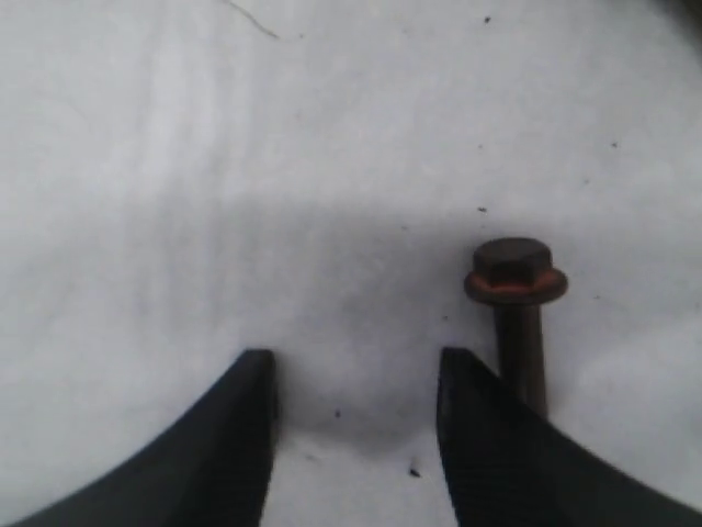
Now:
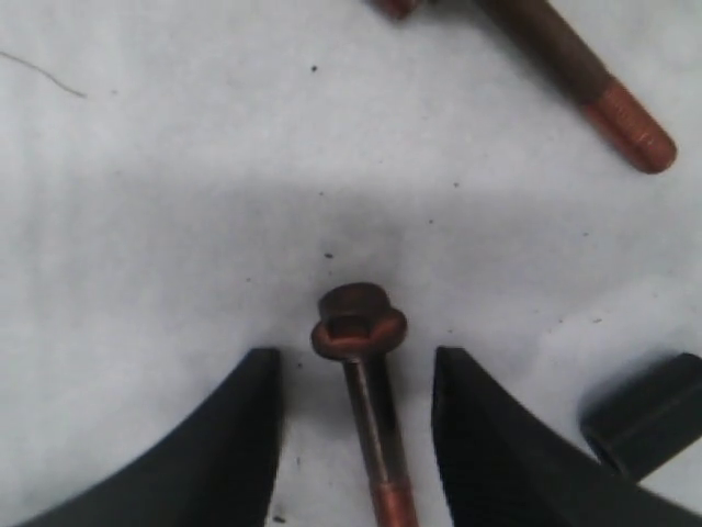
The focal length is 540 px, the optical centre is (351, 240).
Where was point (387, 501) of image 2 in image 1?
hidden
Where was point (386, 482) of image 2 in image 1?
hidden
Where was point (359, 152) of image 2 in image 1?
[519, 106]
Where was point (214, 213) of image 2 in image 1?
[377, 158]
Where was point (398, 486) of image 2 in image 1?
hidden
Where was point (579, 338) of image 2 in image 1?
out of view
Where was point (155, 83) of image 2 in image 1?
[338, 29]
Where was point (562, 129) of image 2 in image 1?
out of view
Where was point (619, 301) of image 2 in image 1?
out of view
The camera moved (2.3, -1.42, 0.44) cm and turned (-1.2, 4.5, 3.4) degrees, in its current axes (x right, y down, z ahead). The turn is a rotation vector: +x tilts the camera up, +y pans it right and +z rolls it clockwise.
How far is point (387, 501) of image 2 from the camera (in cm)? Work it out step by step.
In image 1: hidden, so can't triangulate
Estimated depth: about 12.2 cm
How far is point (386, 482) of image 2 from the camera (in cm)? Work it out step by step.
In image 1: hidden, so can't triangulate
Estimated depth: about 12.1 cm
